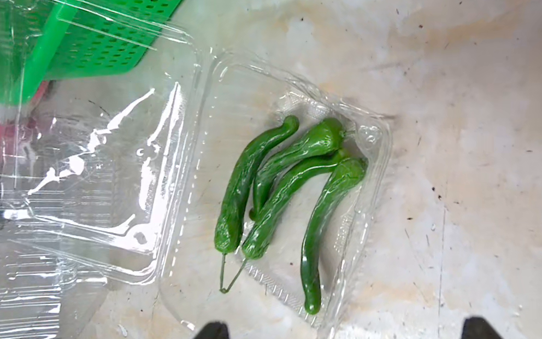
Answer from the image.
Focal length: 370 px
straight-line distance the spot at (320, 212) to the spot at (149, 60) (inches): 9
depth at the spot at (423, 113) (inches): 8
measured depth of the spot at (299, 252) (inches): 11
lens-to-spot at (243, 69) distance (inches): 12
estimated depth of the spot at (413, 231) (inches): 8
